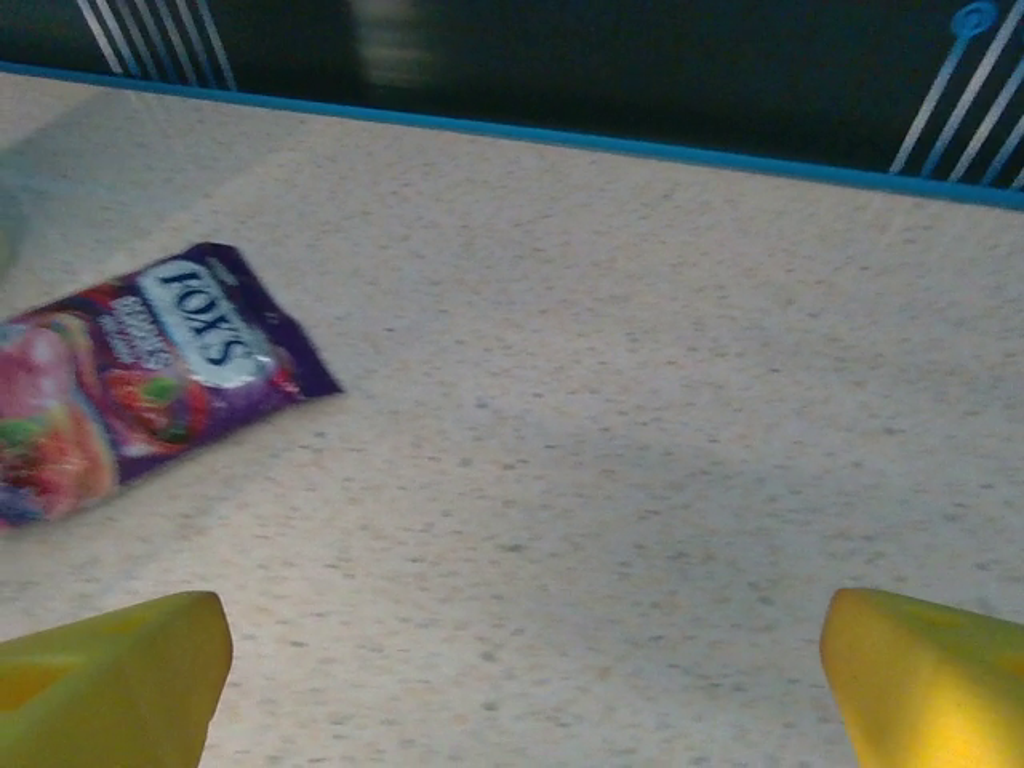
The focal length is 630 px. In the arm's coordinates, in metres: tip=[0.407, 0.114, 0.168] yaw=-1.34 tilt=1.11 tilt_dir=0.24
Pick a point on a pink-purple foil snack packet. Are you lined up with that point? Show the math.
Pink-purple foil snack packet: pixel (138, 376)
Going straight down, the gripper lands at: (534, 761)
Gap right in the image: about -0.172 m
Gap up in the image: about 0.142 m
Image right, in the arm's axes = (cos(yaw), sin(yaw)) = (cos(-1.34), sin(-1.34)) = (0.229, -0.973)
Image up, in the arm's axes = (-sin(yaw), cos(yaw)) = (0.973, 0.229)
Move = gap right * image right + gap up * image up = -0.172 * (0.229, -0.973) + 0.142 * (0.973, 0.229) = (0.099, 0.200) m
Goal = tip + move = (0.407, 0.114) + (0.099, 0.200) = (0.506, 0.314) m
Distance to move = sqrt(0.099^2 + 0.200^2) = 0.223 m
Lined up (within 0.02 m)? 0.223 >= 0.02, so no
